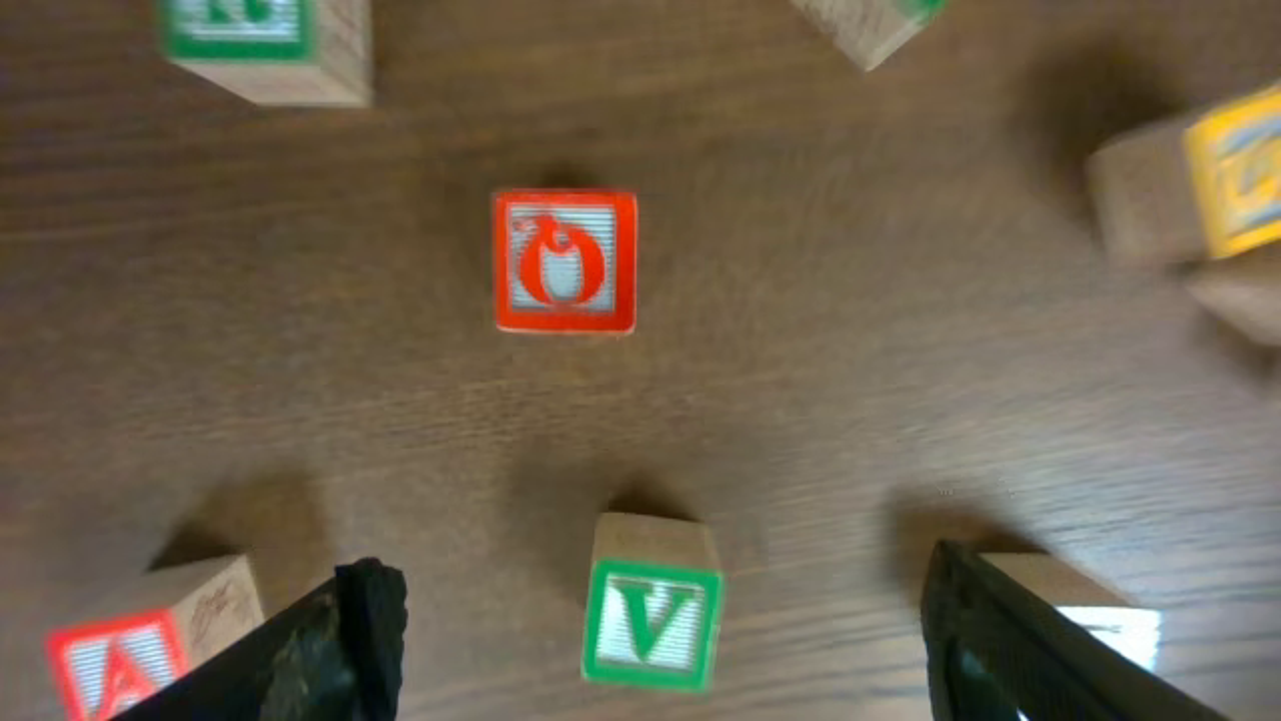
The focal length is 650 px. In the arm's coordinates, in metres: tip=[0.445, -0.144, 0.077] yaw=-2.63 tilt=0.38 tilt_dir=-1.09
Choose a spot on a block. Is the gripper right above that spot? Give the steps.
Block: at (655, 597)
Going straight down, the gripper lands at: (635, 457)
Offset right in the image ≈ 0.005 m
Offset up in the image ≈ -0.027 m
Image right, in the arm's axes = (cos(yaw), sin(yaw)) = (cos(-2.63), sin(-2.63)) = (-0.872, -0.490)
Image up, in the arm's axes = (-sin(yaw), cos(yaw)) = (0.490, -0.872)
Move = offset right · image right + offset up · image up = 0.005 · (-0.872, -0.490) + (-0.027) · (0.490, -0.872) = (-0.018, 0.021) m
Goal = tip + move = (0.445, -0.144) + (-0.018, 0.021) = (0.427, -0.123) m
Length of the move = √((-0.018)² + 0.021²) = 0.028 m
Lined up (within 0.02 m)? 0.028 ≥ 0.02, so no
